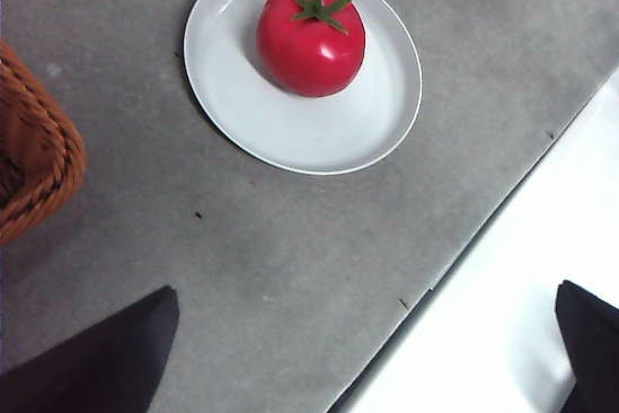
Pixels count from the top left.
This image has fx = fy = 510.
Would you say the tomato is left or right of the gripper?
=> Left.
Could you tell me how far to the left or right the wicker basket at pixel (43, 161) is from the fingers, in centimetres?
=> 17.9 cm left.
Estimate the camera's range to the wicker basket. Give it in centimetres.
=> 28.1 cm.
How far off is the tomato from whoever took this picture, in centimetres?
=> 34.9 cm.
What up/down adjustment of the end effector, in its own frame, centers it on the tomato, in centimetres?
=> 3.9 cm up.
Is 60 cm more than the distance from the fingertips to the plate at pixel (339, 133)? (yes/no)
=> Yes.
